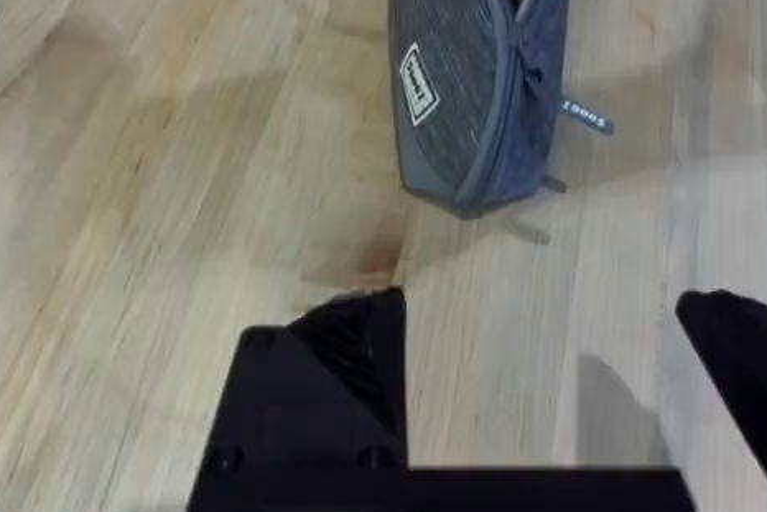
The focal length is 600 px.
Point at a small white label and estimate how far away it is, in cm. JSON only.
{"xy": [422, 97], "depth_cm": 29.6}
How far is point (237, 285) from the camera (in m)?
0.29
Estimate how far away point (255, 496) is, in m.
0.09
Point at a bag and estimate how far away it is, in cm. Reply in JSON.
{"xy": [476, 43], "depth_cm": 26.2}
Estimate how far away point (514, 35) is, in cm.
25.5
